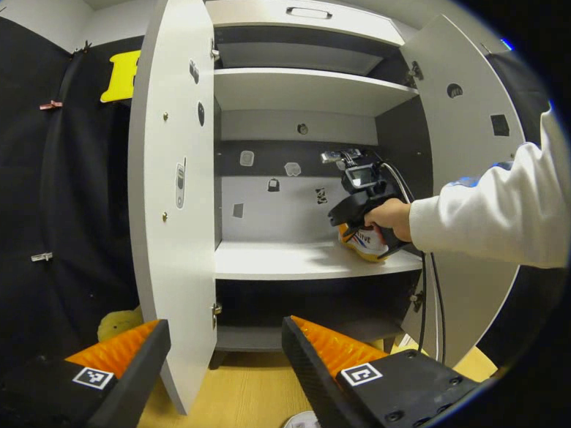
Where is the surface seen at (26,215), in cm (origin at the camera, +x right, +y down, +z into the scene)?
(-89.8, 0.9, 44.2)

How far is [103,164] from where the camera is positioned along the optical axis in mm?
674

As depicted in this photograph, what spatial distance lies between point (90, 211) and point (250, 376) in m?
0.858

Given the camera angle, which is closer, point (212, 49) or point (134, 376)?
point (134, 376)

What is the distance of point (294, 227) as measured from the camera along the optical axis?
27.79 inches

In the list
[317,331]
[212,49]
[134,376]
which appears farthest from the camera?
[212,49]

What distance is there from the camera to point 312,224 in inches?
28.07

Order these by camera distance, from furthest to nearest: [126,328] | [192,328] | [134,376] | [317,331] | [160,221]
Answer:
[126,328]
[192,328]
[160,221]
[317,331]
[134,376]

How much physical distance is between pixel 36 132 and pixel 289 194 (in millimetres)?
1011

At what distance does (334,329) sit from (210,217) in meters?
0.420

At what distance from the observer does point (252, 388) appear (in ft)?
1.333

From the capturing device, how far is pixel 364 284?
749 mm

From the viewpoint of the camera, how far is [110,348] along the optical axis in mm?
81

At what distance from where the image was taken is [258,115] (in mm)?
645

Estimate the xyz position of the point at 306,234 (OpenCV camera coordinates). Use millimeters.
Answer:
(66, 70, 715)

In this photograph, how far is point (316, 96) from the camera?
1.752ft

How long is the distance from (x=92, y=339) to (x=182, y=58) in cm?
121.6

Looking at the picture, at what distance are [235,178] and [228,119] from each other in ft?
0.683

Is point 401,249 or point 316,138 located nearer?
point 401,249

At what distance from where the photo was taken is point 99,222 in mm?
688

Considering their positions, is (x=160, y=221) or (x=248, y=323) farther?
(x=248, y=323)

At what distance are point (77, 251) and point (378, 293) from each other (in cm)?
111.3

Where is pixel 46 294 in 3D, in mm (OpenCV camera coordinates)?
(-886, 379, 491)
